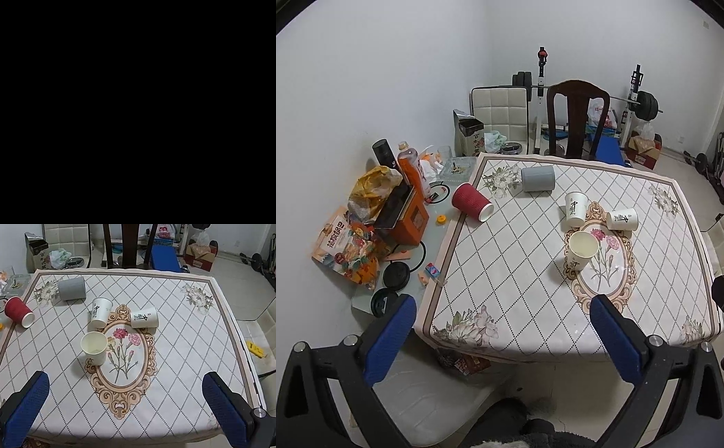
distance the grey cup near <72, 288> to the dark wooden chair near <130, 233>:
864 millimeters
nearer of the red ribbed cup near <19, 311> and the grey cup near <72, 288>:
The red ribbed cup
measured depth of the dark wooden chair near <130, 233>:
1235 millimeters
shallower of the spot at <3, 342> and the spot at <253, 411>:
The spot at <253, 411>
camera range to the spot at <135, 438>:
433 millimeters
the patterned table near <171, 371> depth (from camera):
557 millimeters
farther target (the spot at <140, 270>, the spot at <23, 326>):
The spot at <140, 270>
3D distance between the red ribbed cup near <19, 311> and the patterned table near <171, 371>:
555 millimeters
